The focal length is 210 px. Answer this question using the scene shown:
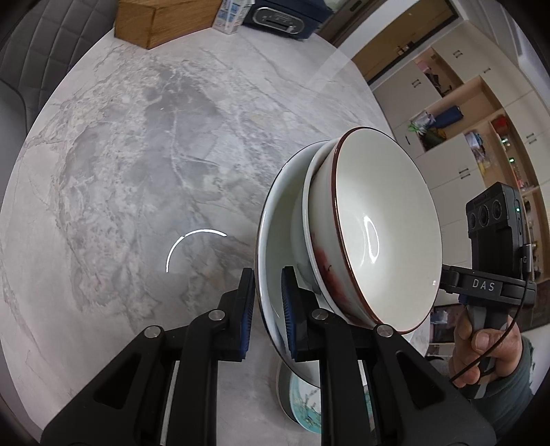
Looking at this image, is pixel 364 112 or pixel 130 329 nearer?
pixel 130 329

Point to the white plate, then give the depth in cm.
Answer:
(275, 219), 10.1 cm

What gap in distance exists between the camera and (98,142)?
17.6 centimetres

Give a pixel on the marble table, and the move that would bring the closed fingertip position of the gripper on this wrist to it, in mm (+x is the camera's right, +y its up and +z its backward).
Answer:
(144, 164), offset (-134, 95, -67)

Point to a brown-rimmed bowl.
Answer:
(384,219)

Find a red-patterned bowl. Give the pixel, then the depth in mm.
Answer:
[316, 260], 89 mm

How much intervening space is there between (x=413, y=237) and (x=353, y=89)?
23.05 inches

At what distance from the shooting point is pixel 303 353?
6.1cm

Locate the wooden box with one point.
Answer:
(161, 20)

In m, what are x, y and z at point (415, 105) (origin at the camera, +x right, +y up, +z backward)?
(1.922, 1.494, -1.968)

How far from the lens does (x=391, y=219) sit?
0.440 feet

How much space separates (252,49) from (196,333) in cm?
50.6

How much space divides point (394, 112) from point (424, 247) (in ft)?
10.29

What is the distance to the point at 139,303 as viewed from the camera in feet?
0.52

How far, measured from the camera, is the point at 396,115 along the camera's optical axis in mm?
2275

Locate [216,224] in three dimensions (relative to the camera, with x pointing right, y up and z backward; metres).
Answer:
(-0.054, -0.005, -0.218)

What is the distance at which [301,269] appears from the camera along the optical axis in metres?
0.10

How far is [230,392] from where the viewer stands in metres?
0.17

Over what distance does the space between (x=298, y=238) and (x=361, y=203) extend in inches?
2.51

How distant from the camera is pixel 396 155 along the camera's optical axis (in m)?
0.12

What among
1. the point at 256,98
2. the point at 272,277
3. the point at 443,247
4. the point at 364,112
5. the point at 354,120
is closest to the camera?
the point at 272,277
